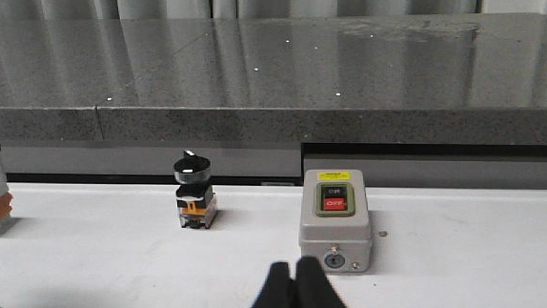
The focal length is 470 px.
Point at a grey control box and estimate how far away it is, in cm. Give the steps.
Location: (334, 220)
Endpoints: (300, 221), (369, 221)
Size in pixels = 369 - 300 = 69 px
Physical size ≈ 5.5 cm
Depth = focal length × physical size / size in pixels = 470 × 5.5 / 69 = 37.5 cm
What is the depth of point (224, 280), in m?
0.39
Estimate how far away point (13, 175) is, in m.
0.57
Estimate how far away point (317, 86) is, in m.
0.56
